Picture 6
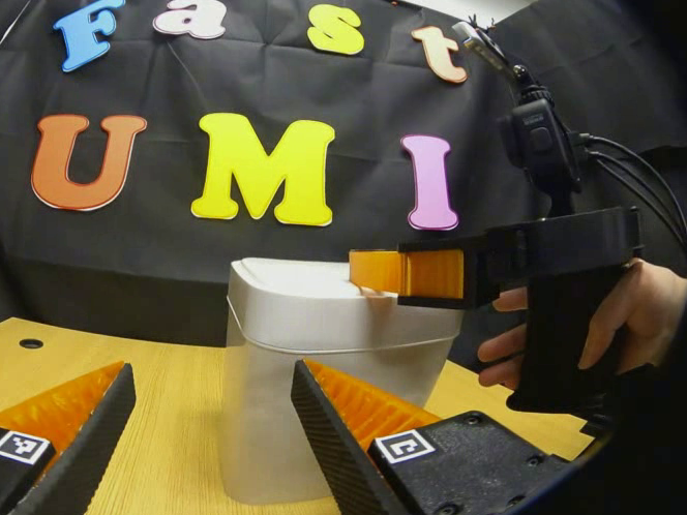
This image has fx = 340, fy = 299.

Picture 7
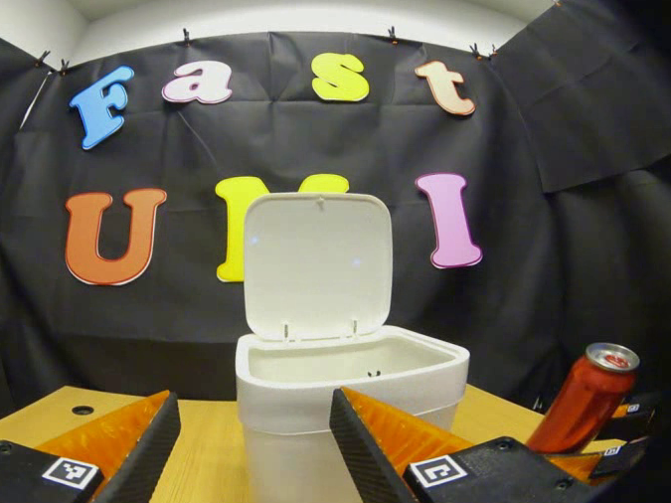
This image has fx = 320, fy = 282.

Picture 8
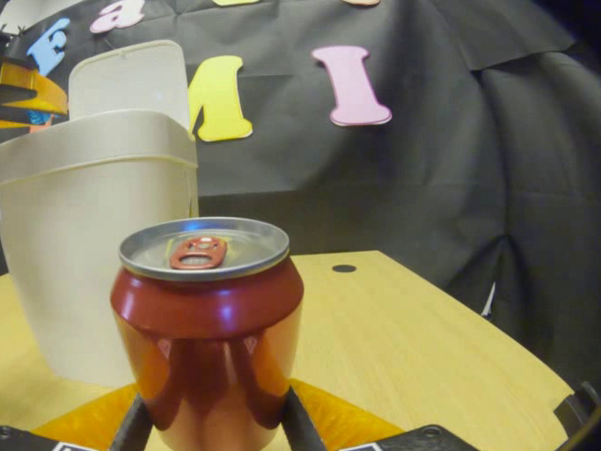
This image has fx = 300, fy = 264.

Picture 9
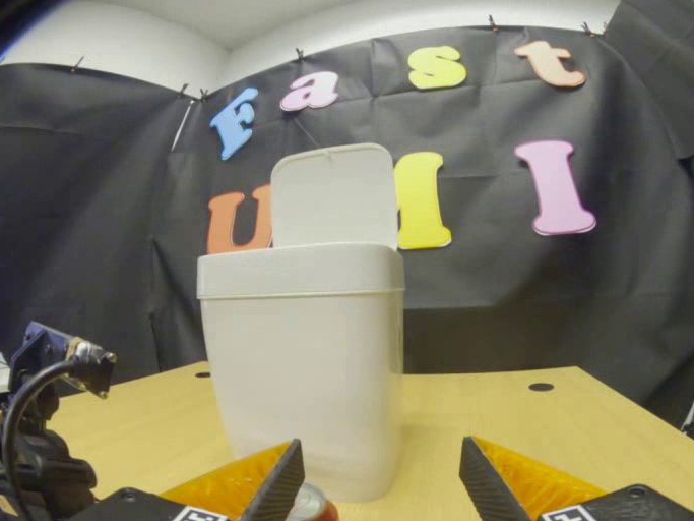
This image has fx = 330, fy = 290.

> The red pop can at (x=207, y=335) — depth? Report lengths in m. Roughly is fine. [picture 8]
0.07 meters
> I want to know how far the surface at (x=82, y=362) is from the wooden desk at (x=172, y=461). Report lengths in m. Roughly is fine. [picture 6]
0.30 meters
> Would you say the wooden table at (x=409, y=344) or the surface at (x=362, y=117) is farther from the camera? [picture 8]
the surface at (x=362, y=117)
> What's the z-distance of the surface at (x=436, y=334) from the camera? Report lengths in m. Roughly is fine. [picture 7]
0.79 meters
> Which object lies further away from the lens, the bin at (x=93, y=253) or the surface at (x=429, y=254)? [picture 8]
the surface at (x=429, y=254)
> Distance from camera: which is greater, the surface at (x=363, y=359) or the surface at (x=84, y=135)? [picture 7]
the surface at (x=84, y=135)
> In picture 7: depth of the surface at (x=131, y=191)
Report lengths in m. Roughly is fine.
0.67 meters
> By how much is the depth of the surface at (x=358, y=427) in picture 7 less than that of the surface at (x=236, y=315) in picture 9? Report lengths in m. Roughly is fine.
0.17 meters
